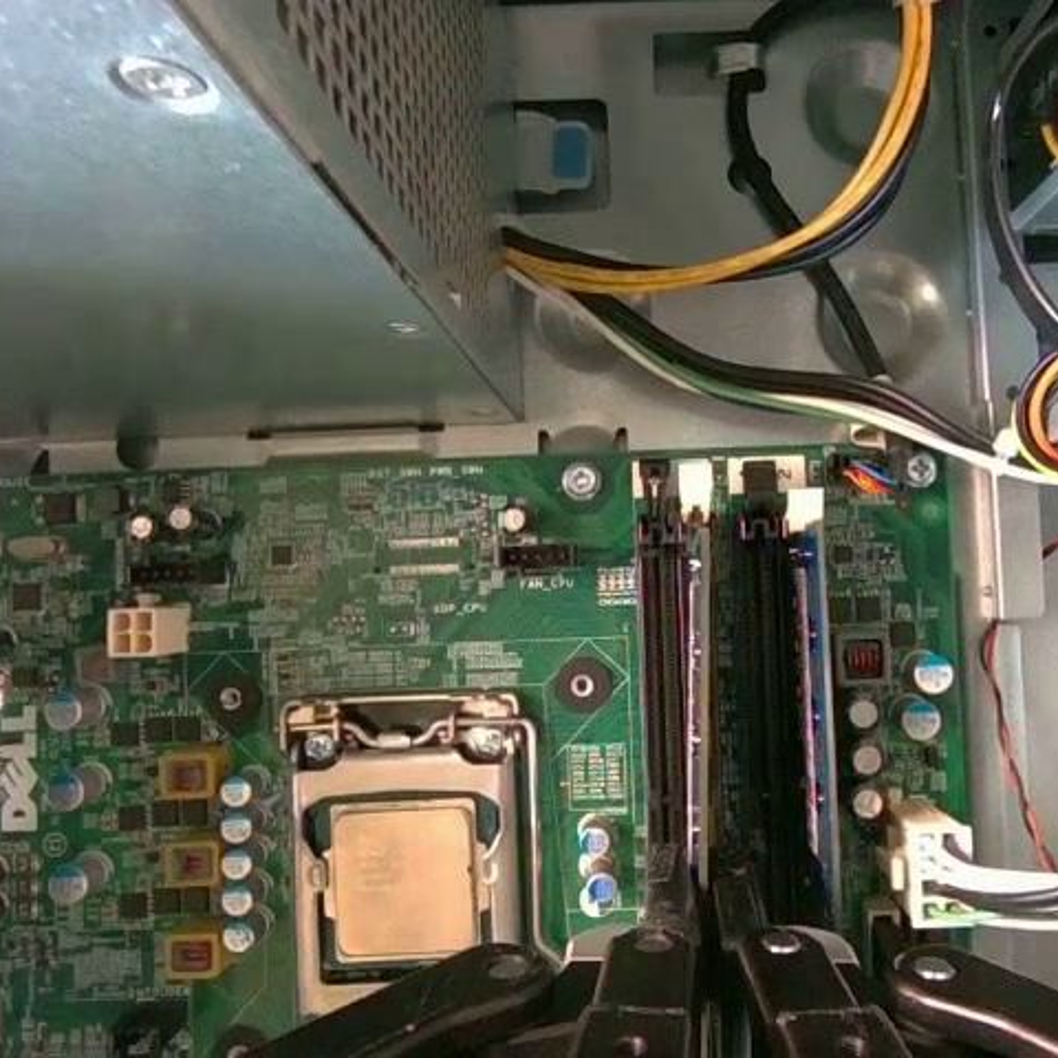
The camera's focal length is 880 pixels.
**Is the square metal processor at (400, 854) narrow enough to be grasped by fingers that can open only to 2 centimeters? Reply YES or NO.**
NO

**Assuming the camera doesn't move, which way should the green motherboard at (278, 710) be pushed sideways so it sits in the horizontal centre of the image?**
Right

